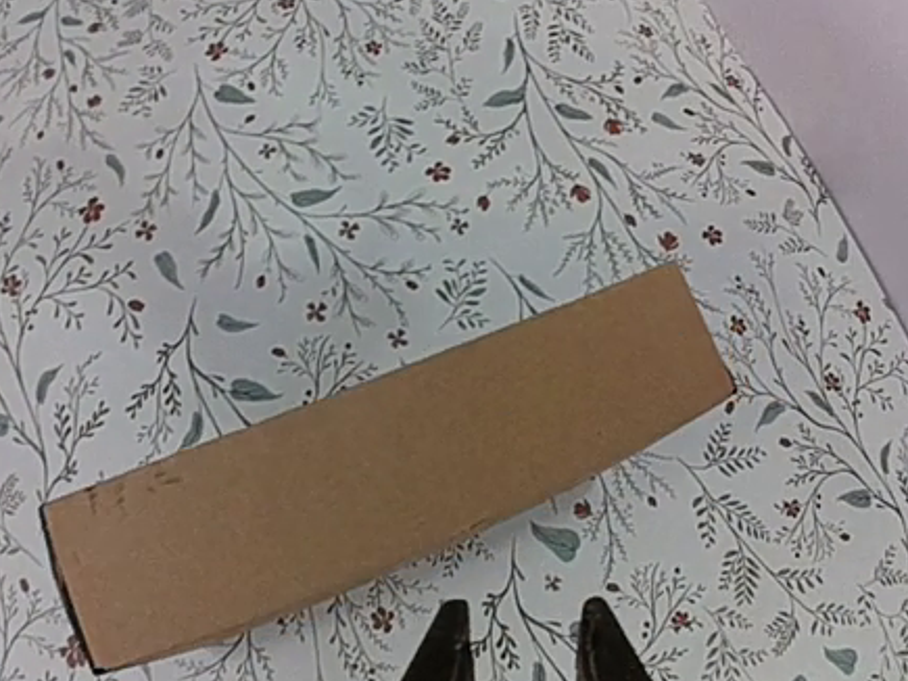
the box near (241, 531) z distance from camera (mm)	206
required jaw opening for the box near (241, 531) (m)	0.060
